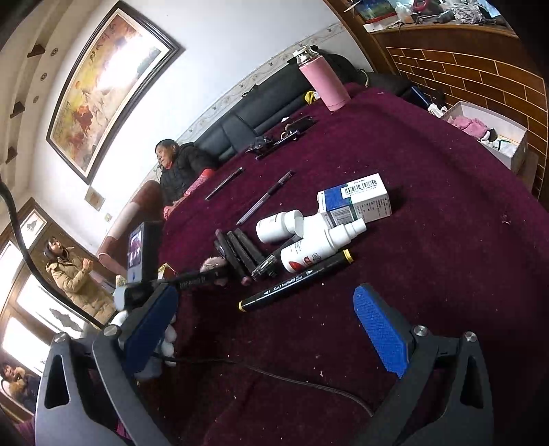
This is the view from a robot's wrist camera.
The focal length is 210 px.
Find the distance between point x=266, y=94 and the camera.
128.3 cm
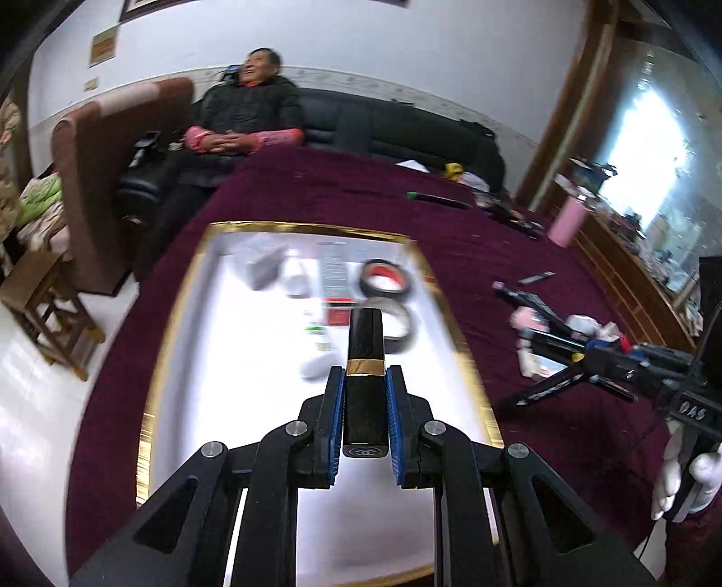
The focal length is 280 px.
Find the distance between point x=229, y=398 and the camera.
18.3 cm
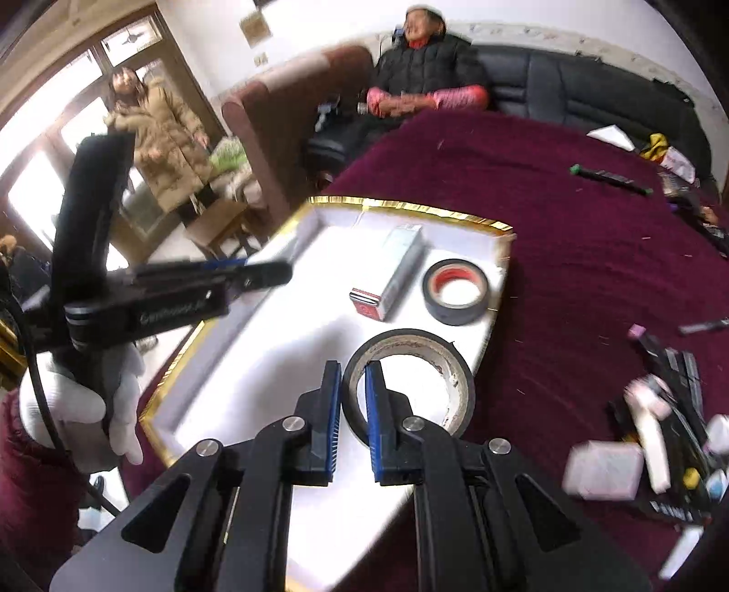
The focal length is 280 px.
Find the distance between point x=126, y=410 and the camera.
12.3 cm
